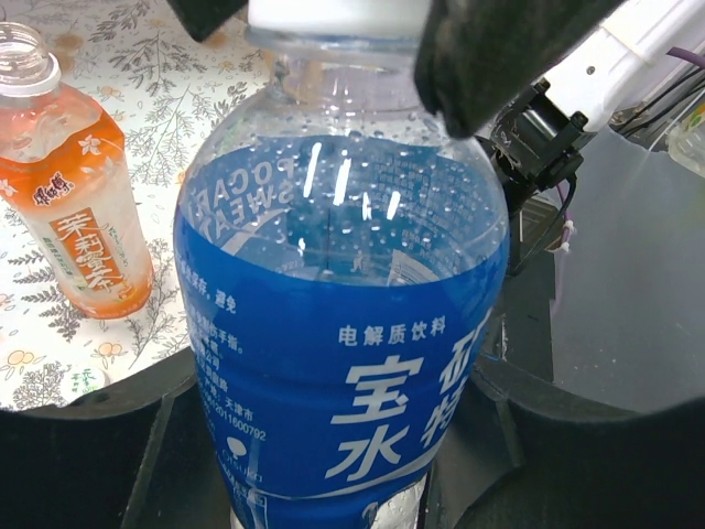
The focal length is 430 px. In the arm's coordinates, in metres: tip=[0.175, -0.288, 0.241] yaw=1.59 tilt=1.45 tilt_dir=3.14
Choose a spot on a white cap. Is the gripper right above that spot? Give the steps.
White cap: pixel (386, 19)
Where the gripper would land: (272, 443)
Gap right in the picture ~ -0.017 m (measured in the arm's xy plane; from this camera angle, the point appears right of the landing spot)
Gap up in the picture ~ 0.001 m
Picture right, in the arm's axes = (cos(yaw), sin(yaw)) = (cos(1.59), sin(1.59)) = (-0.019, 1.000)
Picture up, in the arm's axes = (-sin(yaw), cos(yaw)) = (-1.000, -0.019)
Move = gap right * picture right + gap up * picture up = -0.017 * (-0.019, 1.000) + 0.001 * (-1.000, -0.019) = (-0.001, -0.017) m
Target = tip + move = (0.175, -0.288) + (-0.001, -0.017) = (0.174, -0.305) m
Distance to move = sqrt((-0.001)**2 + (-0.017)**2) = 0.017 m
Lined up (within 0.02 m)? 0.017 < 0.02, so yes
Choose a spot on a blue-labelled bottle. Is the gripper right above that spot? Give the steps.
Blue-labelled bottle: pixel (342, 230)
Where the gripper would land: (272, 443)
Gap right in the picture ~ -0.020 m (measured in the arm's xy plane; from this camera angle, the point appears right of the landing spot)
Gap up in the picture ~ -0.028 m (measured in the arm's xy plane; from this camera angle, the point appears above the landing spot)
Picture right, in the arm's axes = (cos(yaw), sin(yaw)) = (cos(1.59), sin(1.59)) = (-0.019, 1.000)
Picture up, in the arm's axes = (-sin(yaw), cos(yaw)) = (-1.000, -0.019)
Move = gap right * picture right + gap up * picture up = -0.020 * (-0.019, 1.000) + (-0.028) * (-1.000, -0.019) = (0.028, -0.019) m
Target = tip + move = (0.175, -0.288) + (0.028, -0.019) = (0.203, -0.307) m
Distance to move = sqrt(0.028**2 + (-0.019)**2) = 0.034 m
Lined up (within 0.02 m)? 0.034 >= 0.02, so no
